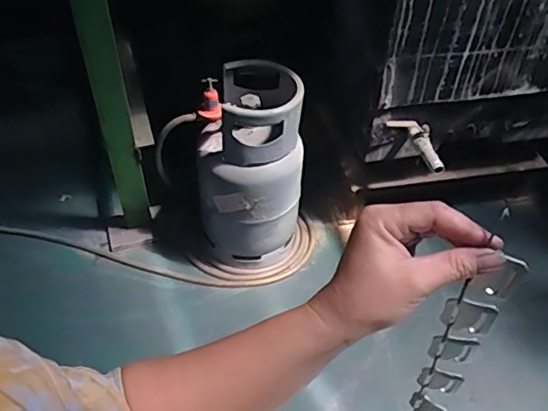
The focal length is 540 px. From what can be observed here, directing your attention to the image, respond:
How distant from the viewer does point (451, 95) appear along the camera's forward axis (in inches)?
59.67

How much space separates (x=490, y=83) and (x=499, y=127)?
20.1cm

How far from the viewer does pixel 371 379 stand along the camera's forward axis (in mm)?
1457

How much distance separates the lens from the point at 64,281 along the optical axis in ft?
5.481

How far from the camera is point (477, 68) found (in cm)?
146.6

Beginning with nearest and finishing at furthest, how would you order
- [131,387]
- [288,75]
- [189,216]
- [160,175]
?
[131,387]
[288,75]
[160,175]
[189,216]

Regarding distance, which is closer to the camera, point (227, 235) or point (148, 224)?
point (227, 235)

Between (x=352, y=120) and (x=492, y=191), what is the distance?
0.665m

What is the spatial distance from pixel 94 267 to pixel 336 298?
4.788 ft

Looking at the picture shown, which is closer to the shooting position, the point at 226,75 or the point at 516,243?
the point at 226,75

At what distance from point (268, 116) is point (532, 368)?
101.8 cm

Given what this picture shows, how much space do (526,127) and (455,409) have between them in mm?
875

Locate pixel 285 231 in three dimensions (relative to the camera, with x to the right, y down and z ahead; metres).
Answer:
(0.034, 0.077, 1.630)

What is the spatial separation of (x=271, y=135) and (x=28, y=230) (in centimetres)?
87.3

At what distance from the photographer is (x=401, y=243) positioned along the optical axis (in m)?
0.351

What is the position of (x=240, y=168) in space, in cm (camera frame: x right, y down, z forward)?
(-8.8, -9.6, 142.0)

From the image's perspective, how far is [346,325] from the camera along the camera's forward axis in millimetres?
349

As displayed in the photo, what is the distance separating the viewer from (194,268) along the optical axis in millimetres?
1702

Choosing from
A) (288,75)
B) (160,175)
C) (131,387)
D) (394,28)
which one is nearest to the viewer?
(131,387)

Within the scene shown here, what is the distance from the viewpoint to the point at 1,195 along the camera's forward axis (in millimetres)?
1806

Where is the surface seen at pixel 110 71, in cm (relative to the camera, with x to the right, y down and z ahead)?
(-42.4, -34.9, 141.1)

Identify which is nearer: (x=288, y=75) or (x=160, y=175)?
(x=288, y=75)

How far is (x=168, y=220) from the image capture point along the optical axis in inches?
72.27
